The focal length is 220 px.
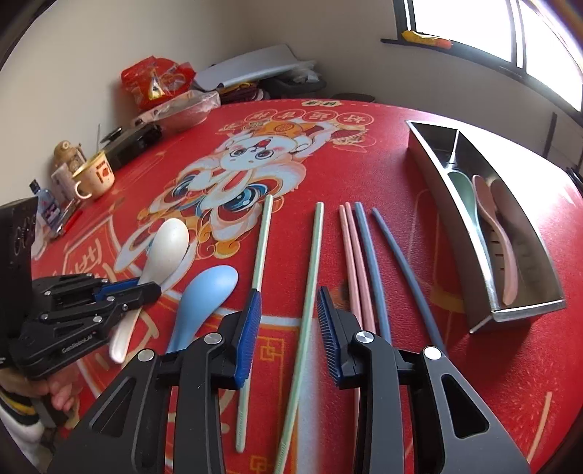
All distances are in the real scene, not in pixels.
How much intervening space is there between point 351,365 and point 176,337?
0.128 m

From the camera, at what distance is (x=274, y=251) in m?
0.191

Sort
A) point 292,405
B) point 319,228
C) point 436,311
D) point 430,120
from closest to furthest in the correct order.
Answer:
point 292,405
point 436,311
point 319,228
point 430,120

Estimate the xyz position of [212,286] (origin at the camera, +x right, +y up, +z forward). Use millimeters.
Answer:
(-55, -32, 159)

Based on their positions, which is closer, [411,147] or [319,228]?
[319,228]

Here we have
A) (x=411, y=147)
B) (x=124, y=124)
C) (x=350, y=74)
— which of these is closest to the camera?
(x=411, y=147)

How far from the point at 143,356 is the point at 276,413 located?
0.289 ft

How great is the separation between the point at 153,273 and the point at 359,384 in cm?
18.1

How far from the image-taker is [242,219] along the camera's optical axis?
0.225m

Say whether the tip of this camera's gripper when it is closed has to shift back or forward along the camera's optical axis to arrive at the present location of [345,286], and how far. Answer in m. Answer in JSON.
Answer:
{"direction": "forward", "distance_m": 0.028}

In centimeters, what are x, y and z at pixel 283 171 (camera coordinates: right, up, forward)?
(-0.5, 8.9, 27.2)

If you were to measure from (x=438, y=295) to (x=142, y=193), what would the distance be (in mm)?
422

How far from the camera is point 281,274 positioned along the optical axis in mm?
174

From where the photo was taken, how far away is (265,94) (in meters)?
0.840

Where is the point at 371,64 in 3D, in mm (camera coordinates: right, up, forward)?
(426, 905, 819)

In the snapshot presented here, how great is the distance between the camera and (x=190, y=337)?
0.459 feet

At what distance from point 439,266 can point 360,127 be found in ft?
0.939

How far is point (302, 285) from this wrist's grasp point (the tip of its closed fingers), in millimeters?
37

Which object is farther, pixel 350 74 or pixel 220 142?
pixel 350 74

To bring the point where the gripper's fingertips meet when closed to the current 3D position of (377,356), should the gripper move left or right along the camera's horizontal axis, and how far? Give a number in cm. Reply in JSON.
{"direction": "right", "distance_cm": 3.0}

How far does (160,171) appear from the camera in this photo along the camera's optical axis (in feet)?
1.185

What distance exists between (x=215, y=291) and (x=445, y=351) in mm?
166

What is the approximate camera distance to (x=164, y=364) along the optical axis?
0.066 meters

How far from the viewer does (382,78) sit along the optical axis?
852mm

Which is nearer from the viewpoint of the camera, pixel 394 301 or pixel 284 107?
pixel 394 301

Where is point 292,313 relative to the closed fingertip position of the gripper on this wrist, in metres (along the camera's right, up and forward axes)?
(0.002, -0.012, 0.022)

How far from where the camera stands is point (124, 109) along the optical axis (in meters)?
0.571
